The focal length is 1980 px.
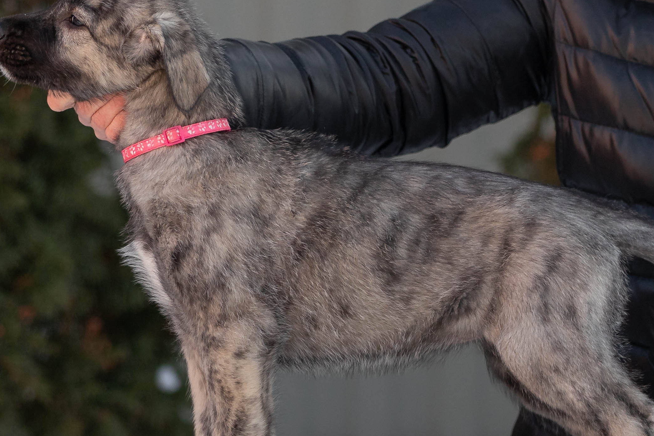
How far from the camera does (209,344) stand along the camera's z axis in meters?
4.26

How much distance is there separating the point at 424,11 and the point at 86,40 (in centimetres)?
101

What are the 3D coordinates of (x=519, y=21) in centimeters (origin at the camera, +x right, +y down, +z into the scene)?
(51, -52, 528)

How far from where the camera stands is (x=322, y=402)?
49.8 feet

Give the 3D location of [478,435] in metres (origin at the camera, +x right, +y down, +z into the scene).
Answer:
(1.18, 1.69, 15.38)

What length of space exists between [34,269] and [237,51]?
5331 mm

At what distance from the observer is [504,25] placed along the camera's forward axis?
207 inches

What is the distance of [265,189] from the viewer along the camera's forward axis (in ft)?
14.9

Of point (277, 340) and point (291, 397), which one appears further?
point (291, 397)

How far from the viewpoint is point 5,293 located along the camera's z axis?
9833 mm

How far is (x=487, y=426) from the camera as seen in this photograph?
1541 cm

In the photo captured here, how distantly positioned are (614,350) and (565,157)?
1013mm

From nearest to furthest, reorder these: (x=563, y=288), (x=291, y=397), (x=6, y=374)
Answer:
(x=563, y=288), (x=6, y=374), (x=291, y=397)

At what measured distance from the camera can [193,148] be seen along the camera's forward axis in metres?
4.53

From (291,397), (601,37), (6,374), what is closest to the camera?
(601,37)

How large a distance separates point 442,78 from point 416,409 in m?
10.3

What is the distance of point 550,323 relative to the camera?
419 centimetres

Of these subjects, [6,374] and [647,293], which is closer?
[647,293]

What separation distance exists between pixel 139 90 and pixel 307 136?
1.41ft

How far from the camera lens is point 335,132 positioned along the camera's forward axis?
16.4ft

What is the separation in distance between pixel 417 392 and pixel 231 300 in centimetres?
1113

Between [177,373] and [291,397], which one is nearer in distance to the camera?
[177,373]

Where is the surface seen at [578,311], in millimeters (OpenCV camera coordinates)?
(535, 198, 4201)
